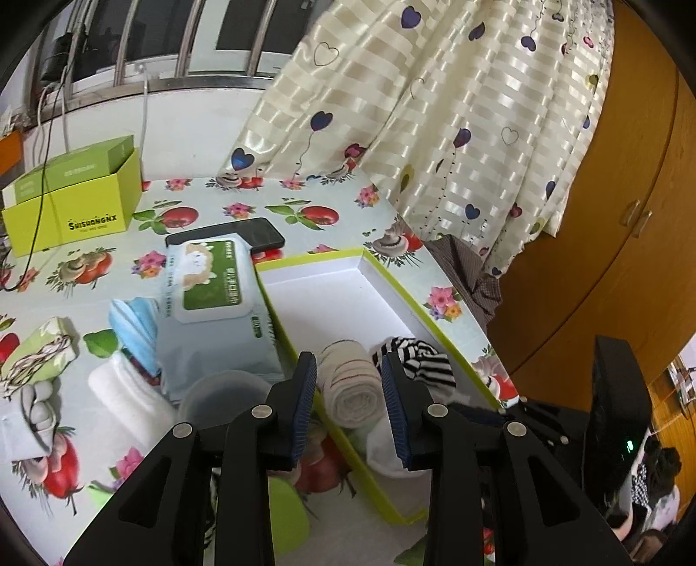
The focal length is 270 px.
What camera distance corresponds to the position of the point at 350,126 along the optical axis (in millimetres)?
449

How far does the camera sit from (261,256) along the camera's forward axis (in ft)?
1.112

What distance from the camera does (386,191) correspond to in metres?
0.631

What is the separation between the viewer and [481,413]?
17.7 centimetres

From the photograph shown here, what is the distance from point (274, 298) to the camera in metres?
0.292

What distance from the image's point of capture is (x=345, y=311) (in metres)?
0.308

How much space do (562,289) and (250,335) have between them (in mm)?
962

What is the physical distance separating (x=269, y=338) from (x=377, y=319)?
0.148m

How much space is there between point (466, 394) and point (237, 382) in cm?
22.9

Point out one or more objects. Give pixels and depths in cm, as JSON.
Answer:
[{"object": "rolled towel", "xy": [353, 388], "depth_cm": 17.2}]

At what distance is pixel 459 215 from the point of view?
73.7 centimetres

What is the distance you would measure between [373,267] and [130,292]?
306 millimetres

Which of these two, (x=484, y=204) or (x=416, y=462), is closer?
(x=416, y=462)

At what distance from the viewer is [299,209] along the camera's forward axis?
0.461 meters

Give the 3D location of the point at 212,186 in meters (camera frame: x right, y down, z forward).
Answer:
(-0.264, -0.209, 0.451)

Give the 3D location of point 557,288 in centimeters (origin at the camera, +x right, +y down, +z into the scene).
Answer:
(73.2, -1.6, 71.4)

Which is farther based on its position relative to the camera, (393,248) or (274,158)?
(274,158)

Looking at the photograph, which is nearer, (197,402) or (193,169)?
(197,402)
